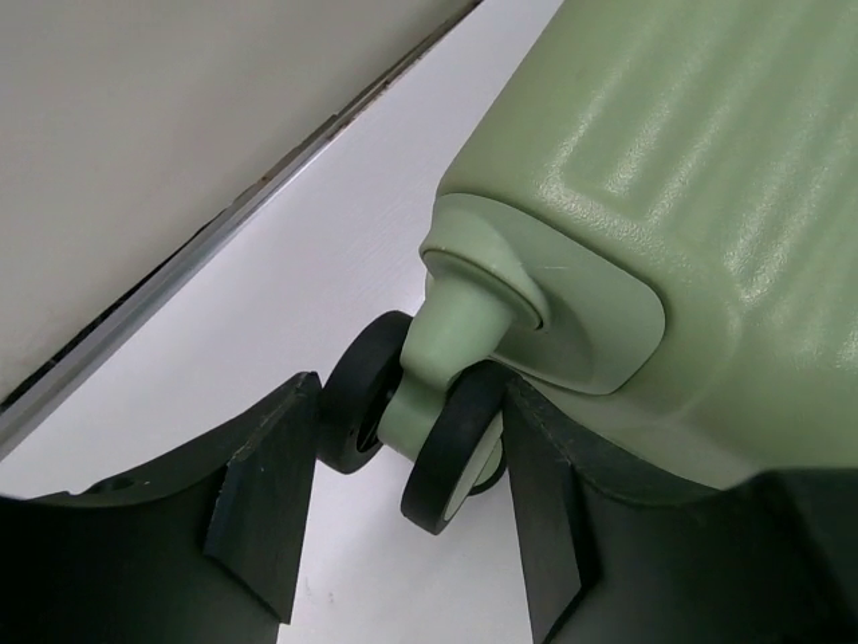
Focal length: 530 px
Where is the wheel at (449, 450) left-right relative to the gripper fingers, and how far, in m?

0.010 metres right.

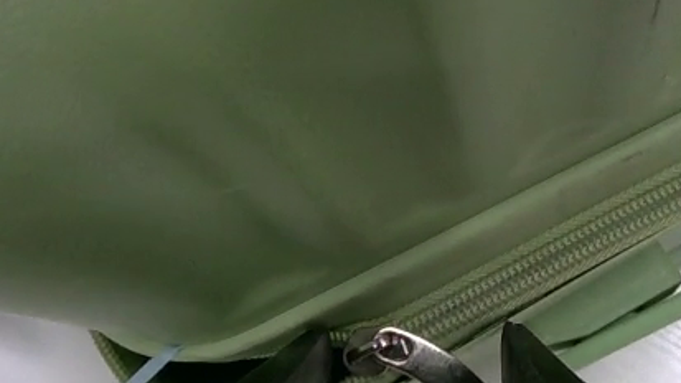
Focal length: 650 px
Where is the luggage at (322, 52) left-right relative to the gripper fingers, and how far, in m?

0.011 metres left.

